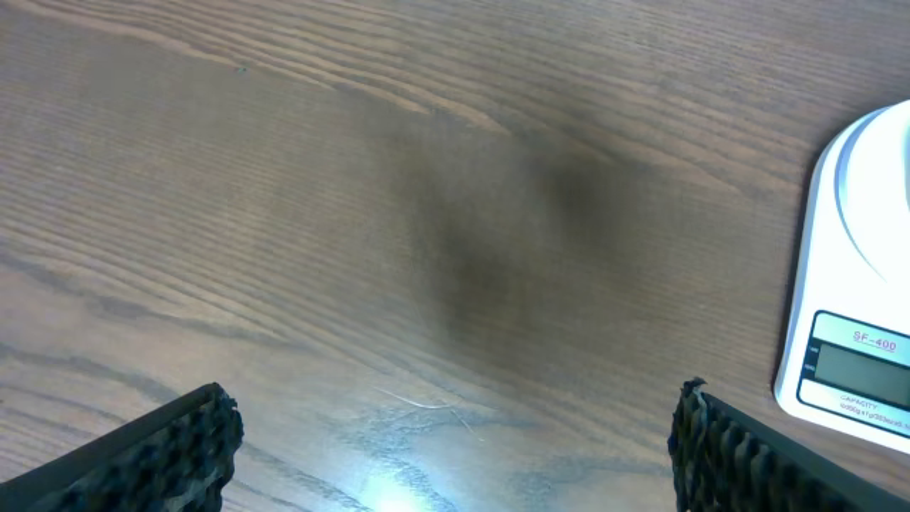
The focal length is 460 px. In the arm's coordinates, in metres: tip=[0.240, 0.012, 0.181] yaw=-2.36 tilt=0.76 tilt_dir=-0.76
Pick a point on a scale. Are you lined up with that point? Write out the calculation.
Scale: pixel (842, 386)
Spot straight below the gripper: (464, 408)
Gap right in the picture ≈ 0.213 m
Gap up in the picture ≈ 0.014 m
Picture right, in the arm's axes = (cos(yaw), sin(yaw)) = (cos(-2.36), sin(-2.36)) = (-0.710, -0.704)
Picture up, in the arm's axes = (-sin(yaw), cos(yaw)) = (0.704, -0.710)
Move = gap right · picture right + gap up · picture up = 0.213 · (-0.710, -0.704) + 0.014 · (0.704, -0.710) = (-0.141, -0.160) m
Target = tip + move = (0.240, 0.012) + (-0.141, -0.160) = (0.099, -0.148) m
Distance to move = √((-0.141)² + (-0.160)²) = 0.213 m
Lined up (within 0.02 m)? 0.213 ≥ 0.02, so no
